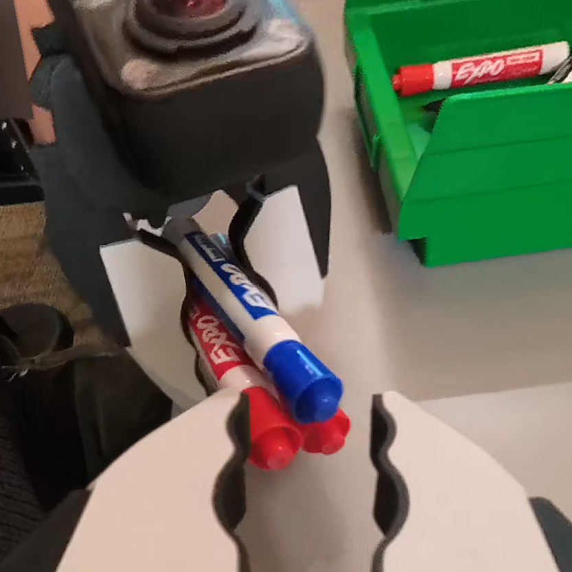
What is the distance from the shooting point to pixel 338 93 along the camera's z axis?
46.3 cm

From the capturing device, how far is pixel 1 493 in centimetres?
23.3

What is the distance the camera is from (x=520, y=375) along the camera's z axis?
26.6 cm

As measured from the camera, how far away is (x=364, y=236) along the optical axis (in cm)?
35.0

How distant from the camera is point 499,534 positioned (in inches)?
3.08

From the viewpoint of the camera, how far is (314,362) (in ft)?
0.55
